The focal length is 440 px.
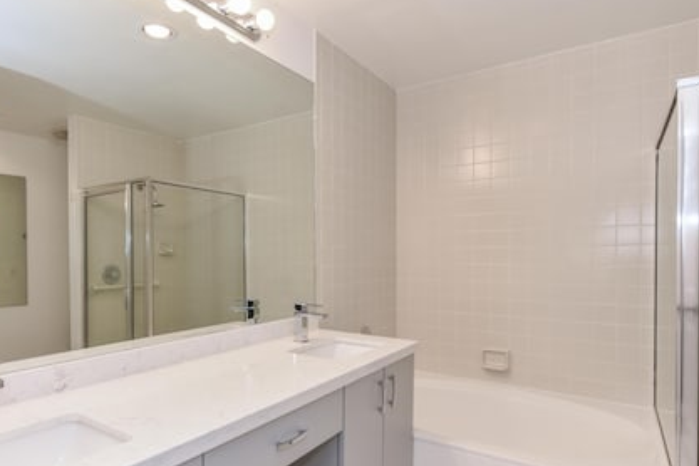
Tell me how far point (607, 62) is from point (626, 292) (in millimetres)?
1171

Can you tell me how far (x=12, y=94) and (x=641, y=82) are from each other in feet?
8.72

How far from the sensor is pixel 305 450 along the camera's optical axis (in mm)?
1178

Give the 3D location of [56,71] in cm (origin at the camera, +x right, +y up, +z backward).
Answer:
(-83, 45, -121)

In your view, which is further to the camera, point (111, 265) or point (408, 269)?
point (408, 269)

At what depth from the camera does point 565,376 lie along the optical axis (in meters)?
2.48

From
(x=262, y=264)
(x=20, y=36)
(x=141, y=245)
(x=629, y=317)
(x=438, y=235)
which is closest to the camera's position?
(x=20, y=36)

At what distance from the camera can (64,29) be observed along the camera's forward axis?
4.09 feet

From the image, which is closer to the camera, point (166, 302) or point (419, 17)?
point (166, 302)

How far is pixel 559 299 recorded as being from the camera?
2525mm

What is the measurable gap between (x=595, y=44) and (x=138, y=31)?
87.5 inches

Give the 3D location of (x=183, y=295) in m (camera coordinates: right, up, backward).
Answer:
(-0.62, -0.24, -1.58)

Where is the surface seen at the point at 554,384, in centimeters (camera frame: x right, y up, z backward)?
(110, -84, -250)

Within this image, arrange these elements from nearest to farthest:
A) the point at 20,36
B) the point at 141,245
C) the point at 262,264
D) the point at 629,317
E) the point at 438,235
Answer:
the point at 20,36 → the point at 141,245 → the point at 262,264 → the point at 629,317 → the point at 438,235

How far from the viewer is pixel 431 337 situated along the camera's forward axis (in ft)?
9.25

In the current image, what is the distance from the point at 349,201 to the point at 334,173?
0.67ft

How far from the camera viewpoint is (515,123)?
2.68 meters

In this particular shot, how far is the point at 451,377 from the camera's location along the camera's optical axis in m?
2.71

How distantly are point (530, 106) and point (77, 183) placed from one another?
92.0 inches

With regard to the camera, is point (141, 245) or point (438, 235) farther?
point (438, 235)

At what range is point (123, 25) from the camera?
142 centimetres

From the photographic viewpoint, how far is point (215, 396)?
110cm

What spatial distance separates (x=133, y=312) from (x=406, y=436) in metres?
1.18
